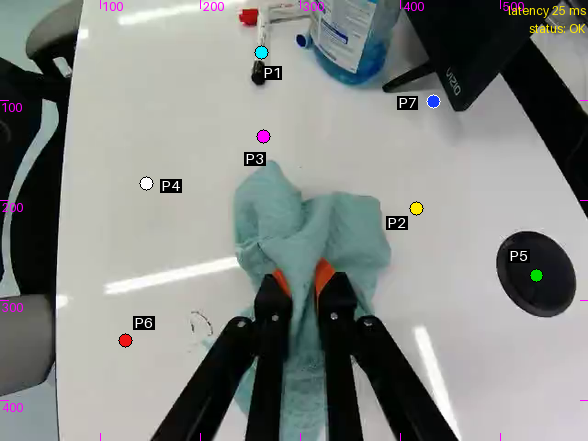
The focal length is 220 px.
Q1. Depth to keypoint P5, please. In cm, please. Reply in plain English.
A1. Measured from the camera, keypoint P5 is 22.5 centimeters away.

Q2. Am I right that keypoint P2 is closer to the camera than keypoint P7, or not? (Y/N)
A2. Y

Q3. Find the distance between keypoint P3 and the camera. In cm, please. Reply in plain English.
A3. The distance between the lens and keypoint P3 is 27.5 centimeters.

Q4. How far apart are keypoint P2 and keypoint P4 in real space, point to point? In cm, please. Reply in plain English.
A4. In the real scene, keypoint P2 and keypoint P4 are separated by 31.5 centimeters, point to point.

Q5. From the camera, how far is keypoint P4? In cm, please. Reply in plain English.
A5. From the look of it, keypoint P4 is 25.8 centimeters from the camera.

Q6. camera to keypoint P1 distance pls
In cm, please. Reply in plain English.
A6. Along the camera's viewing axis, keypoint P1 is 29.6 centimeters out.

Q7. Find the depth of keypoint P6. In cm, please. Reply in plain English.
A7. In this image, the depth of keypoint P6 is roughly 21.2 centimeters.

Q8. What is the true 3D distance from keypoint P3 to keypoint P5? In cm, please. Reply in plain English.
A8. The distance separating keypoint P3 and keypoint P5 is roughly 34.2 centimeters.

